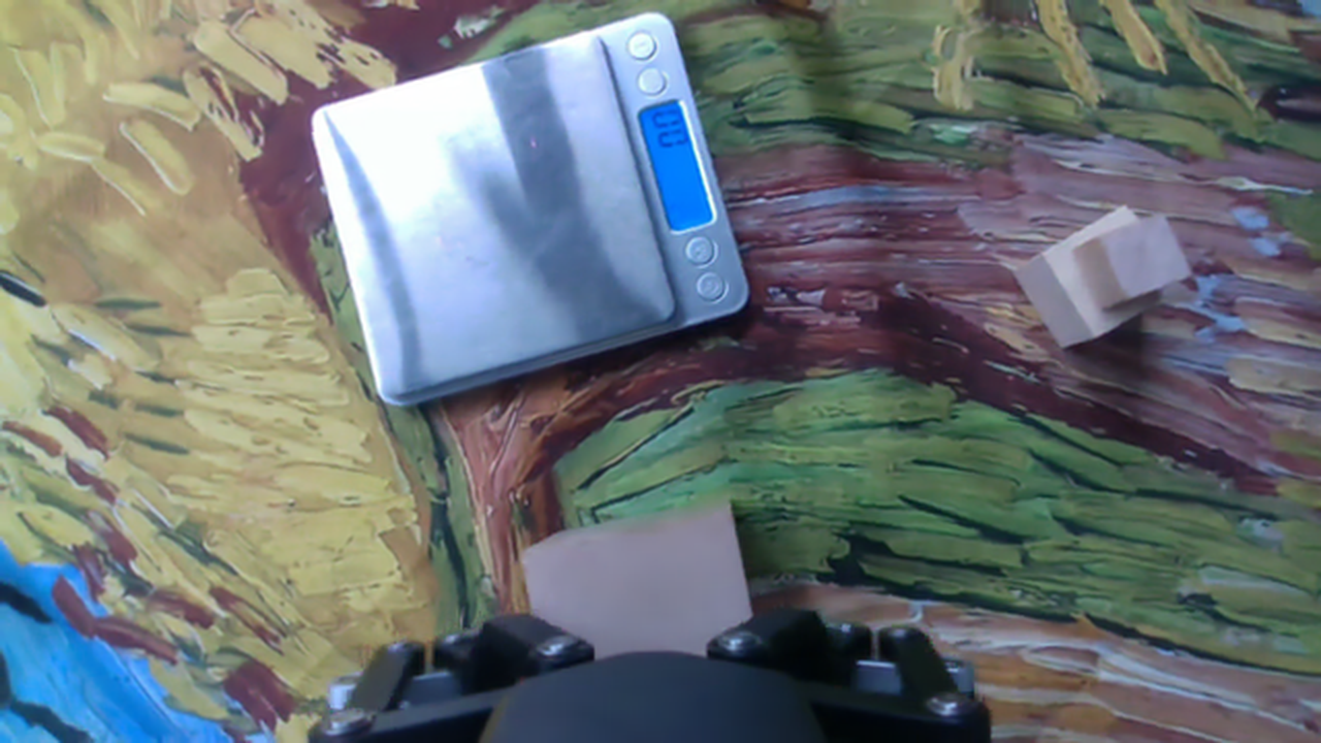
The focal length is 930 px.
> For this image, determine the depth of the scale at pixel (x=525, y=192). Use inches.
I'd estimate 12.1 inches.
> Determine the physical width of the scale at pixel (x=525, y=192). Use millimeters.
Around 124 millimeters across.
